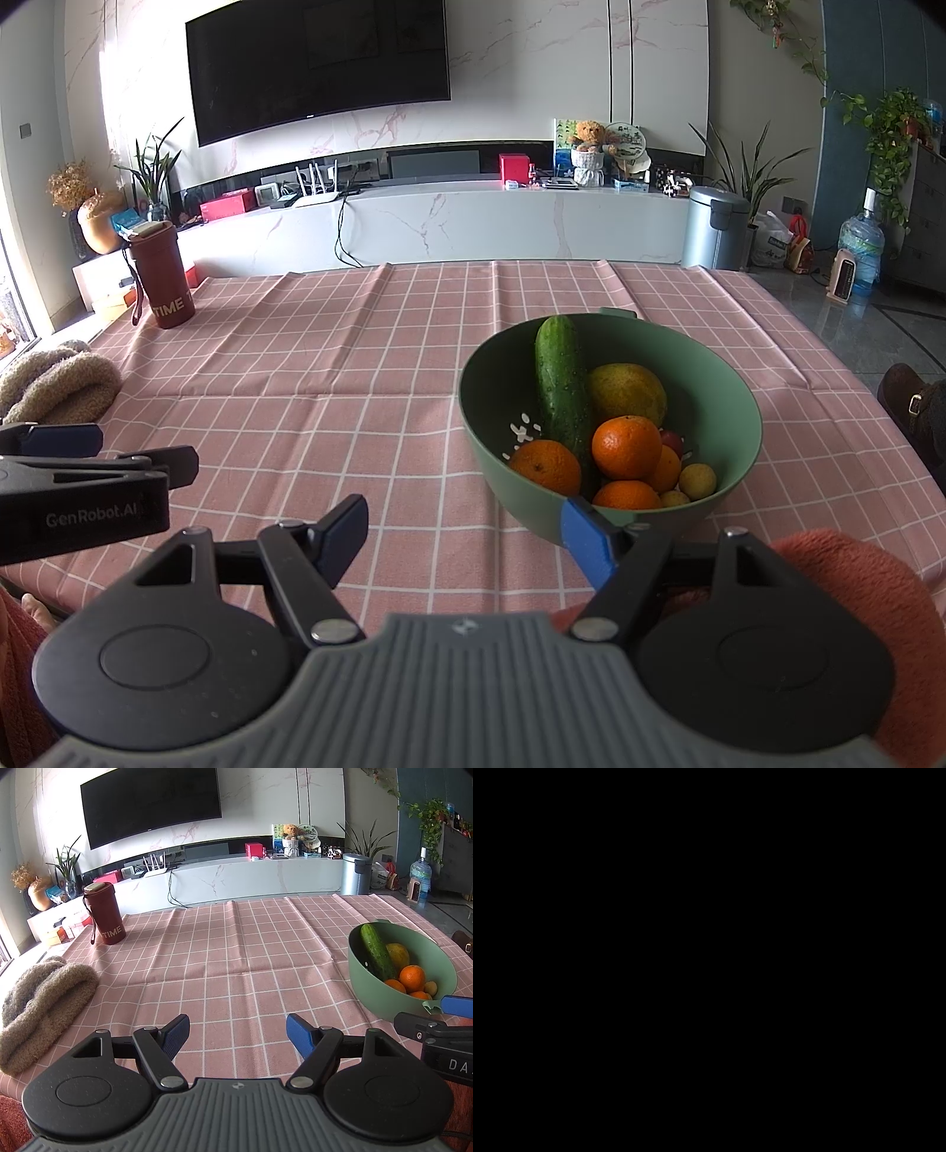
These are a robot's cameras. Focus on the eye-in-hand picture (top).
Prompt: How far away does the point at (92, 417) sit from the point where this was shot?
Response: 1.2 feet.

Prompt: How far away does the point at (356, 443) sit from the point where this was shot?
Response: 1.1 feet.

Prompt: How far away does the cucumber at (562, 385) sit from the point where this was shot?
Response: 0.9 feet.

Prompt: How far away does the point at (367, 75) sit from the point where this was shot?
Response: 4.5 feet.

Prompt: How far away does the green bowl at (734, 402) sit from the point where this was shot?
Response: 0.8 feet.

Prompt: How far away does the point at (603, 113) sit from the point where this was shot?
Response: 5.0 feet.

